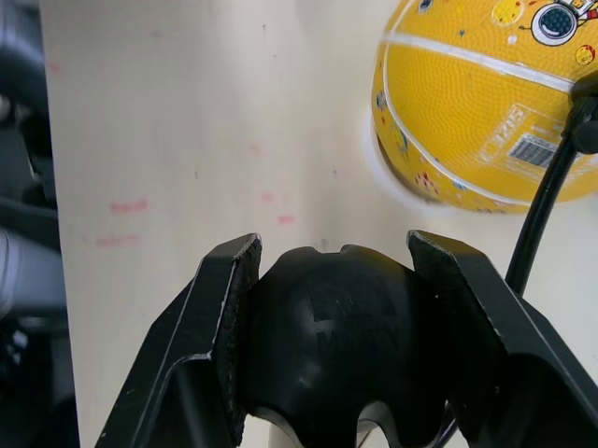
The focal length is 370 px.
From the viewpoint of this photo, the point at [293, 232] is 257 mm away.
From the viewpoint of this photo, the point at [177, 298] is 66 mm away.
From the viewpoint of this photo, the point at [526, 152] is 185 mm away.
